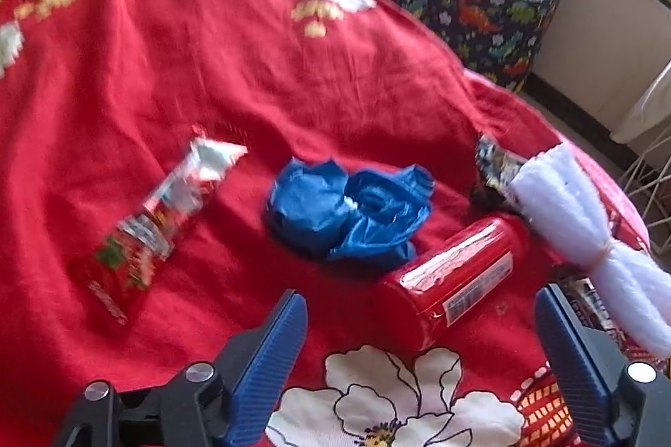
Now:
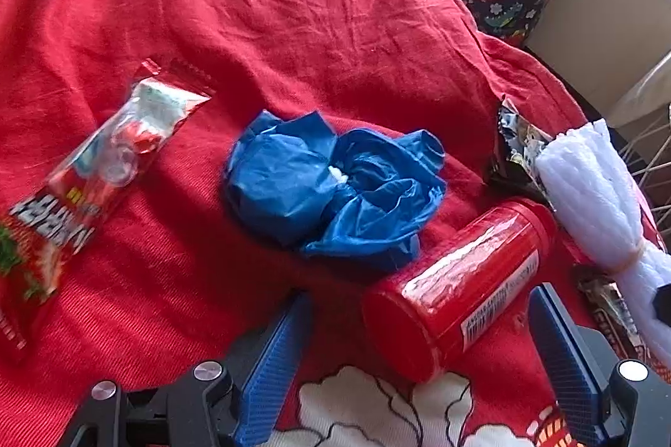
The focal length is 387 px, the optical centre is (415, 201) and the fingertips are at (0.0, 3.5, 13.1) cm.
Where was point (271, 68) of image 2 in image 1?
[294, 125]
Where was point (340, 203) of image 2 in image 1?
[353, 222]
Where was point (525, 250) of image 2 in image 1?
[499, 252]
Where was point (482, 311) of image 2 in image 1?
[460, 296]
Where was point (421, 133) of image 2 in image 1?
[414, 168]
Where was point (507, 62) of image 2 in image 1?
[489, 100]
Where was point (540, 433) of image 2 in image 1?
[522, 400]
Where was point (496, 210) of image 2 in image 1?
[477, 223]
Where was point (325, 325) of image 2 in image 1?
[346, 312]
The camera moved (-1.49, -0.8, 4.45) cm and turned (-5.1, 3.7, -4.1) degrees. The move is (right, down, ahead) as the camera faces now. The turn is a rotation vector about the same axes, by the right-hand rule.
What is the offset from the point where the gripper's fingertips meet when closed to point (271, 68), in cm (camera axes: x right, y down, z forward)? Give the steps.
Same point in image 1: (294, 125)
Lens distortion: too large to triangulate
Estimated depth ≈ 15.5 cm
Right of the camera ≈ -6.4 cm
Down from the camera ≈ -5.8 cm
Offset = (right, down, depth) - fingertips = (-6.4, -5.8, 15.5) - (0.0, 3.5, 13.1) = (-6.4, -9.3, 2.4) cm
Is that point where the fingertips would close? no
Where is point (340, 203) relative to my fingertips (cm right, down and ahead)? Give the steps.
Same point in image 1: (353, 222)
Lens distortion: small
Without the rotation = (353, 222) rotated by (5.1, -3.7, 4.1) degrees = (327, 182)
Disparity in y = 182 - 203 = -21 px
Pixels from centre = 182 - 201 = -19 px
Depth = (focal length * move down - pixels from centre * move ahead) / disparity = (387 * (-0.8) - (-19) * 4.45) / (-21) = (-309.6 - (-84.55)) / (-21) = -225.05 / (-21) = 10.7 cm
Right of the camera = (x - centre x) * depth / focal length = (340 - 415) * 10.7 / 387 = -2.1 cm
Down from the camera = (y - centre y) * depth / focal length = (203 - 201) * 10.7 / 387 = 0.1 cm
Offset = (right, down, depth) - fingertips = (-2.1, 0.1, 10.7) - (0.0, 3.5, 13.1) = (-2.1, -3.4, -2.4) cm
Is that point where the fingertips would close? no
